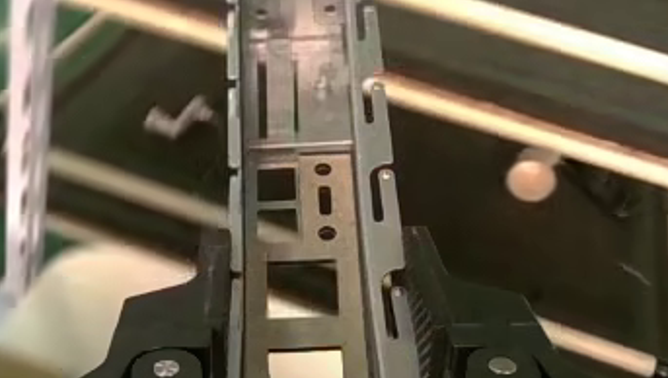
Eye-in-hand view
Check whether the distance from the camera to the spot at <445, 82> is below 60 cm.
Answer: No.
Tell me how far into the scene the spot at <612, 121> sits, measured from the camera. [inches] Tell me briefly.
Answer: From the viewpoint of this photo, the spot at <612, 121> is 38.6 in away.
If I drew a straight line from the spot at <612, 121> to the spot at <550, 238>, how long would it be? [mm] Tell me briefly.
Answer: From the spot at <612, 121> to the spot at <550, 238> it is 361 mm.
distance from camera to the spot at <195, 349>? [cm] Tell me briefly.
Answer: The distance from the camera to the spot at <195, 349> is 12.4 cm.
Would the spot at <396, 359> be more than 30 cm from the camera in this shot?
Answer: No.
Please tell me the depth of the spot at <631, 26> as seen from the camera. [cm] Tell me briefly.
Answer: The z-distance from the camera to the spot at <631, 26> is 115.4 cm.
